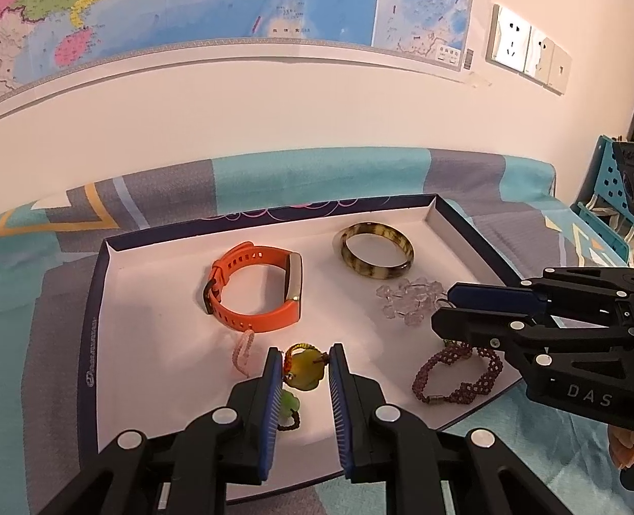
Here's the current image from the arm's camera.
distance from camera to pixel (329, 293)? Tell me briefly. Roughly 8.5 inches from the viewpoint.
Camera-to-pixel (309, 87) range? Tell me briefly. Roughly 10.6 inches.
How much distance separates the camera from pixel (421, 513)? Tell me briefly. About 1.7 inches from the camera.
